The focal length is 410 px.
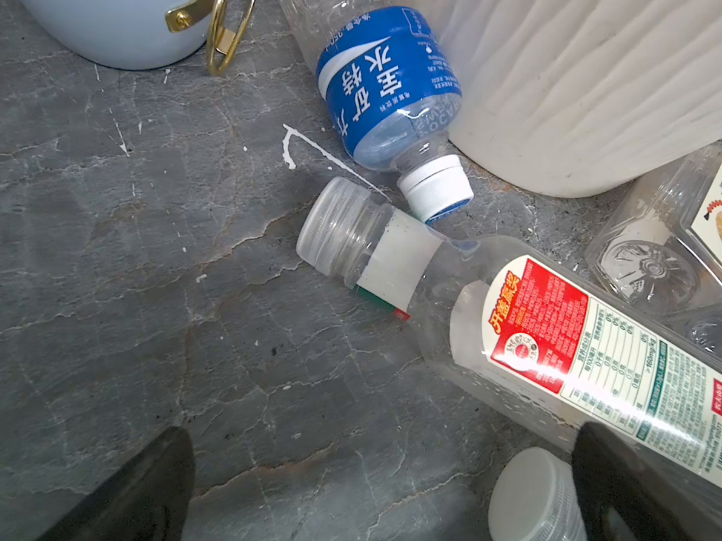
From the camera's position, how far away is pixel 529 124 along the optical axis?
196mm

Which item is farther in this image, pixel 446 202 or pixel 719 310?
pixel 719 310

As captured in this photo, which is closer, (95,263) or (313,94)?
(95,263)

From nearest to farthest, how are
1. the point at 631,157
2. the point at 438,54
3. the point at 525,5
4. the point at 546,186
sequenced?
the point at 525,5 → the point at 438,54 → the point at 631,157 → the point at 546,186

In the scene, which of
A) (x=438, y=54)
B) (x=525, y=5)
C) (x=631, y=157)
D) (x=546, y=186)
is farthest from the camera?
(x=546, y=186)

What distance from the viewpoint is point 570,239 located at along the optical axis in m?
0.250

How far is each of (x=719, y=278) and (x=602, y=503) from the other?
16.7 cm

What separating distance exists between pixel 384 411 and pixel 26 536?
13.3cm

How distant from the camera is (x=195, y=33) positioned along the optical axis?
0.191 meters

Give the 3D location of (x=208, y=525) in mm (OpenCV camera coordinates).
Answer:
(-57, 89, 170)

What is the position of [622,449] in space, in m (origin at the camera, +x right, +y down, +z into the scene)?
(0.053, 0.033, 0.082)

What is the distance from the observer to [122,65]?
195mm

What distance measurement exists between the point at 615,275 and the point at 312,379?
7.19 inches

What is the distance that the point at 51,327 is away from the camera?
17.1cm

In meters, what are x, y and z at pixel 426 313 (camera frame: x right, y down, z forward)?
(0.028, 0.016, 0.172)

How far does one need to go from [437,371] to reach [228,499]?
0.096m

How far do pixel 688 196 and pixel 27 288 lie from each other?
0.312 meters

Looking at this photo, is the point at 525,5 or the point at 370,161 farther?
the point at 370,161

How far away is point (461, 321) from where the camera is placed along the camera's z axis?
16.1 cm

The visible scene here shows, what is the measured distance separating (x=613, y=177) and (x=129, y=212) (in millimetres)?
254

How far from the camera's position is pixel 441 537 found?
19.0cm

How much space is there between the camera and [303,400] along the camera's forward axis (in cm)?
18.8

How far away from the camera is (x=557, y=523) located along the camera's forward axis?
6.07 inches
